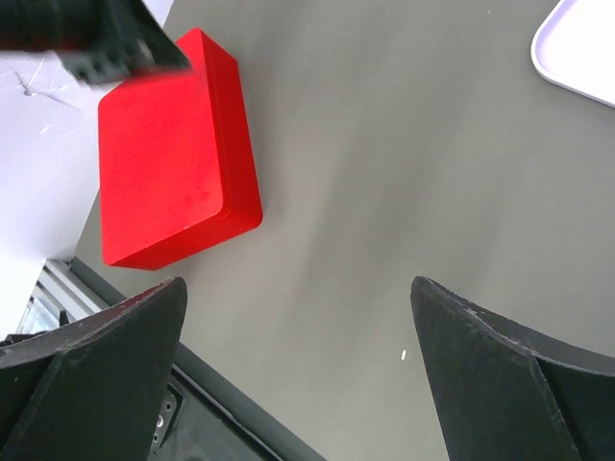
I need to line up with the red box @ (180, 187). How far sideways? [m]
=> The left-right offset of the red box @ (180, 187) with respect to the end effector is 0.134 m left.
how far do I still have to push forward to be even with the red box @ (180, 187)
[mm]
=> Along where the gripper points, the separation between its tips and the red box @ (180, 187) is 222 mm.
